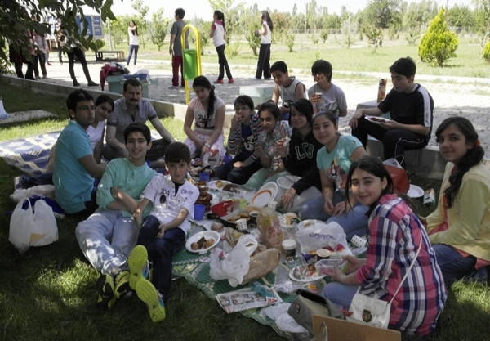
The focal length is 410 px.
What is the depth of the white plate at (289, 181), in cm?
462.1
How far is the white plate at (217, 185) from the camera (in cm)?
512.5
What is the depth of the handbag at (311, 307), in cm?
245.3
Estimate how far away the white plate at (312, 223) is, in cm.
381.2
